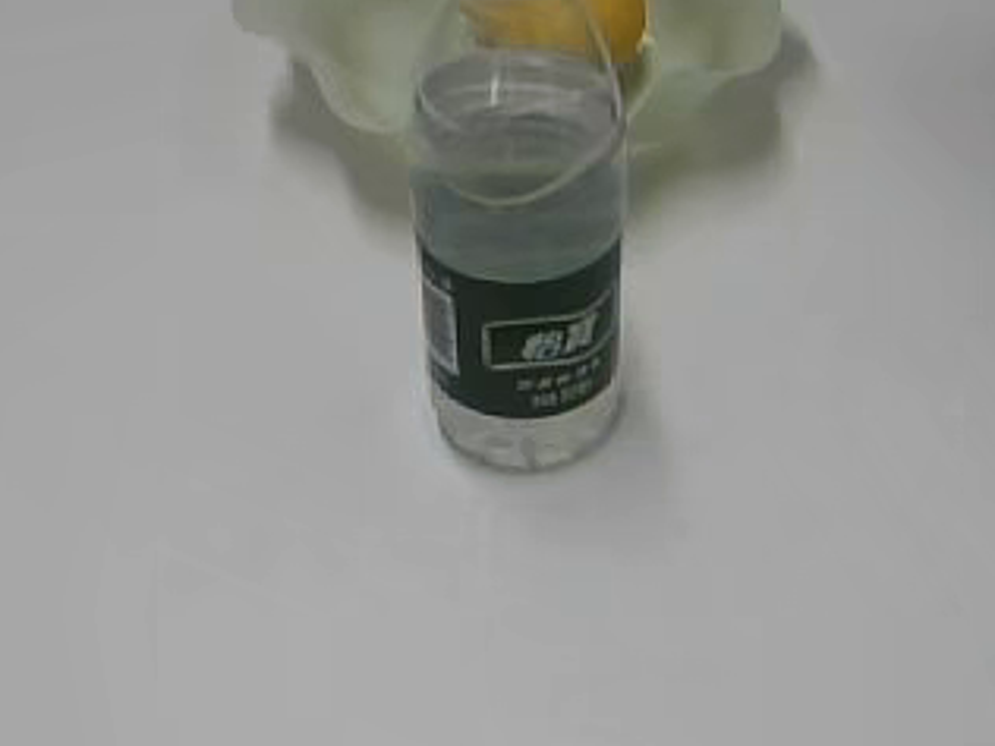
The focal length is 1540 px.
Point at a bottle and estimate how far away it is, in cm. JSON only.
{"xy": [514, 140], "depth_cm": 38.6}
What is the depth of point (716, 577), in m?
0.441
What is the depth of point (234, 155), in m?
0.575
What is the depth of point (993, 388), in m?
0.489
